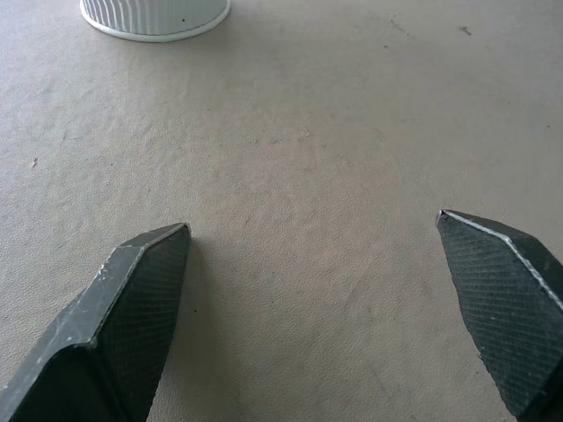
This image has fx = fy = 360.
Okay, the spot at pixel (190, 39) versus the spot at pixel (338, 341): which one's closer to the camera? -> spot at pixel (338, 341)
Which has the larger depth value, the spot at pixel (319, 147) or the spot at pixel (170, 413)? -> spot at pixel (319, 147)
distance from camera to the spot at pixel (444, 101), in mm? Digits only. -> 153
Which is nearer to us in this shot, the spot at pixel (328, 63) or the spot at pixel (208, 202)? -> spot at pixel (208, 202)
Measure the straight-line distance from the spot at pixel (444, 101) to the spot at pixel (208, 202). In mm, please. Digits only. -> 111
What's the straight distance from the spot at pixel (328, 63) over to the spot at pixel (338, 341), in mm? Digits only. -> 123
